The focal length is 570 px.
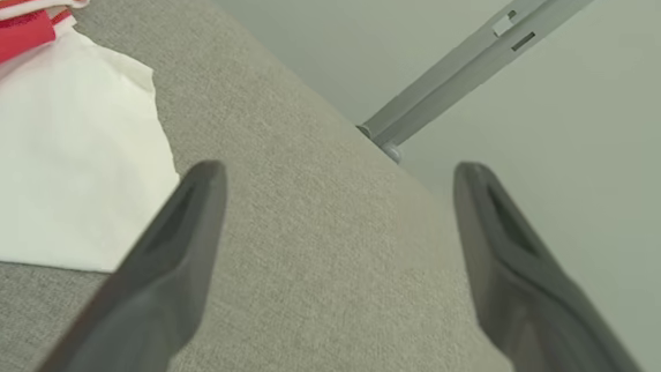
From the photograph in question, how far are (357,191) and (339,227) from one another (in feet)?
0.161

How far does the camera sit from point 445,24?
0.674 meters

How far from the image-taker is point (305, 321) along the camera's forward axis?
279 mm

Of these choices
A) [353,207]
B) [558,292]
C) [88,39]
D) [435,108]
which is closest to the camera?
[558,292]

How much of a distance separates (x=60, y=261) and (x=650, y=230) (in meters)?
0.842

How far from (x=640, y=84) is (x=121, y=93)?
0.646 meters

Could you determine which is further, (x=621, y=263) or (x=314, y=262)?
(x=621, y=263)

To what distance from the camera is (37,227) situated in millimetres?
199

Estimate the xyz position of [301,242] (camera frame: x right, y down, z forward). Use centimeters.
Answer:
(-1.5, 3.0, 31.1)

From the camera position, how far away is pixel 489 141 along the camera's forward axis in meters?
0.753

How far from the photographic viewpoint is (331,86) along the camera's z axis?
73.4cm

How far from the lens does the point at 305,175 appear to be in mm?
351

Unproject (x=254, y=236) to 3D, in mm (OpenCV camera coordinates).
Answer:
(-38, 25, 284)

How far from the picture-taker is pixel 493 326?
9.0 centimetres

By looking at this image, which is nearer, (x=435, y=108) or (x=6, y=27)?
(x=6, y=27)

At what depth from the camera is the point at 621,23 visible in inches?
25.15

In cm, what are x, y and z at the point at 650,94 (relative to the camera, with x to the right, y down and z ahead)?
(39.5, -11.4, 69.0)

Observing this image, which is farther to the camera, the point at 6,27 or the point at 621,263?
the point at 621,263

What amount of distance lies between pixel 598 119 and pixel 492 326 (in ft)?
2.337

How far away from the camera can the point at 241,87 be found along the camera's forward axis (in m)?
0.357

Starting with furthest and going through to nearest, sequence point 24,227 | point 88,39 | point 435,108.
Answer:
point 435,108
point 88,39
point 24,227

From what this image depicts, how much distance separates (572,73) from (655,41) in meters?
0.096

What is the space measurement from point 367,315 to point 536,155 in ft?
1.722
